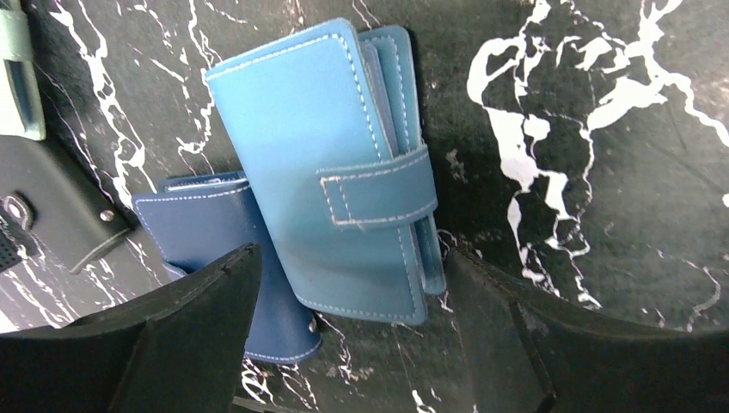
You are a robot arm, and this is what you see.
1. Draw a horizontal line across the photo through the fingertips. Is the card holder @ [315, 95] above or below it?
Above
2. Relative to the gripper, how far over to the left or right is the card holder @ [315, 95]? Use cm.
Left: 1.0 centimeters
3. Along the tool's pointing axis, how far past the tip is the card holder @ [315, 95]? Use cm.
1.5 centimeters
